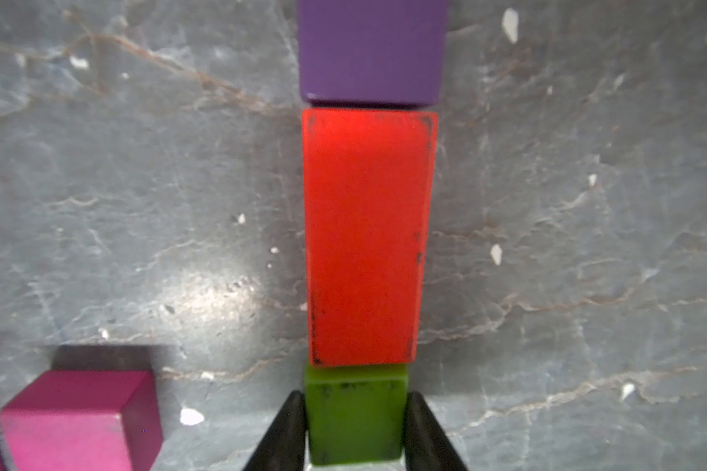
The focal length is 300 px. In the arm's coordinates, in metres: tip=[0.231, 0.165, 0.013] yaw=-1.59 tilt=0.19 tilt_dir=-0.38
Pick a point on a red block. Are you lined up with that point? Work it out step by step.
Red block: at (370, 151)
Where the gripper would land: (361, 404)
Offset right in the picture ~ 0.001 m
Offset up in the picture ~ 0.074 m
Picture right, in the arm's axes = (cos(yaw), sin(yaw)) = (cos(-1.59), sin(-1.59)) = (-0.019, -1.000)
Picture up, in the arm's axes = (-sin(yaw), cos(yaw)) = (1.000, -0.019)
Move = offset right * picture right + offset up * picture up = 0.001 * (-0.019, -1.000) + 0.074 * (1.000, -0.019) = (0.074, -0.002) m
New position = tip + move = (0.231, 0.165) + (0.074, -0.002) = (0.305, 0.163) m
Length of the move = sqrt(0.074**2 + (-0.002)**2) = 0.074 m
Lined up (within 0.02 m)? 0.074 >= 0.02, so no
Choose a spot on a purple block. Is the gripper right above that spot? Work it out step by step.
Purple block: at (373, 17)
Where the gripper would land: (361, 404)
Offset right in the picture ~ 0.000 m
Offset up in the picture ~ 0.097 m
Picture right, in the arm's axes = (cos(yaw), sin(yaw)) = (cos(-1.59), sin(-1.59)) = (-0.019, -1.000)
Picture up, in the arm's axes = (-sin(yaw), cos(yaw)) = (1.000, -0.019)
Move = offset right * picture right + offset up * picture up = 0.000 * (-0.019, -1.000) + 0.097 * (1.000, -0.019) = (0.097, -0.002) m
New position = tip + move = (0.231, 0.165) + (0.097, -0.002) = (0.328, 0.163) m
Length of the move = sqrt(0.097**2 + (-0.002)**2) = 0.097 m
Lined up (within 0.02 m)? 0.097 >= 0.02, so no
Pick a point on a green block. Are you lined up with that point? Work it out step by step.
Green block: at (355, 398)
Where the gripper would land: (361, 404)
Offset right in the picture ~ -0.002 m
Offset up in the picture ~ 0.012 m
Picture right, in the arm's axes = (cos(yaw), sin(yaw)) = (cos(-1.59), sin(-1.59)) = (-0.019, -1.000)
Picture up, in the arm's axes = (-sin(yaw), cos(yaw)) = (1.000, -0.019)
Move = offset right * picture right + offset up * picture up = -0.002 * (-0.019, -1.000) + 0.012 * (1.000, -0.019) = (0.012, 0.002) m
New position = tip + move = (0.231, 0.165) + (0.012, 0.002) = (0.243, 0.167) m
Length of the move = sqrt(0.012**2 + 0.002**2) = 0.012 m
Lined up (within 0.02 m)? 0.012 < 0.02, so yes
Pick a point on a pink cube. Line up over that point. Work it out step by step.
Pink cube: at (79, 423)
Where the gripper would land: (361, 404)
Offset right in the picture ~ -0.076 m
Offset up in the picture ~ 0.008 m, after correcting for the viewing angle (in raw pixels, the point is below the landing spot)
Picture right, in the arm's axes = (cos(yaw), sin(yaw)) = (cos(-1.59), sin(-1.59)) = (-0.019, -1.000)
Picture up, in the arm's axes = (-sin(yaw), cos(yaw)) = (1.000, -0.019)
Move = offset right * picture right + offset up * picture up = -0.076 * (-0.019, -1.000) + 0.008 * (1.000, -0.019) = (0.009, 0.076) m
New position = tip + move = (0.231, 0.165) + (0.009, 0.076) = (0.240, 0.241) m
Length of the move = sqrt(0.009**2 + 0.076**2) = 0.077 m
Already lined up (within 0.02 m)? 0.077 >= 0.02, so no
